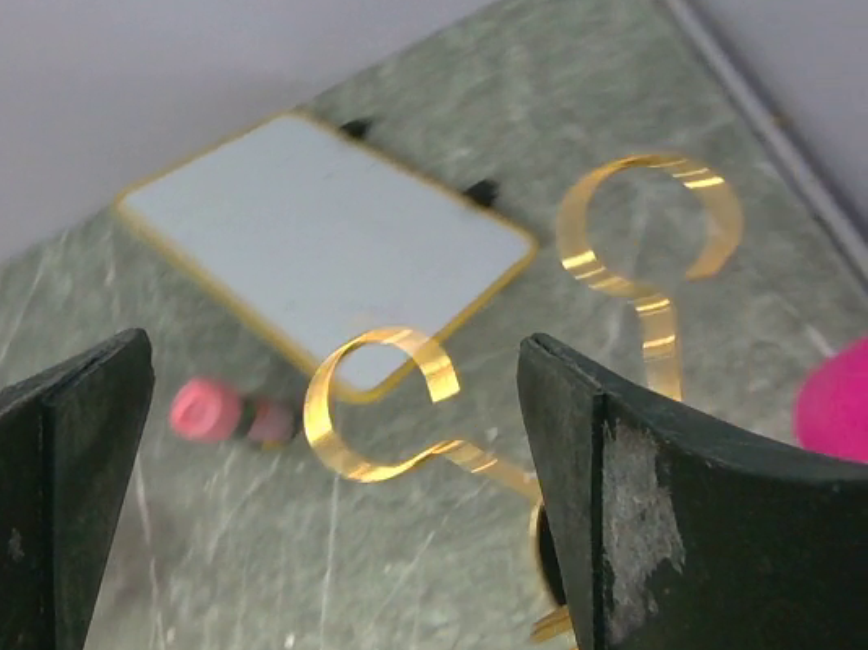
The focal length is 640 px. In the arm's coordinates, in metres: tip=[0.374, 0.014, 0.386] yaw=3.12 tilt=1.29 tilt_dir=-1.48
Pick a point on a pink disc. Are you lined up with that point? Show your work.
Pink disc: pixel (205, 408)
Where the gripper would land if lowered vertically: (549, 466)
Error right in the picture ≈ -0.215 m
Error up in the picture ≈ 0.035 m
Picture right, in the arm's axes = (cos(yaw), sin(yaw)) = (cos(3.12), sin(3.12)) = (-1.000, 0.022)
Picture up, in the arm's axes = (-sin(yaw), cos(yaw)) = (-0.022, -1.000)
Move = error right × picture right + error up × picture up = -0.215 × (-1.000, 0.022) + 0.035 × (-0.022, -1.000) = (0.214, -0.040) m
Goal = tip + move = (0.374, 0.014) + (0.214, -0.040) = (0.588, -0.026) m
Length of the move = √(0.214² + (-0.040)²) = 0.218 m
Lined up (within 0.02 m)? 0.218 ≥ 0.02, so no
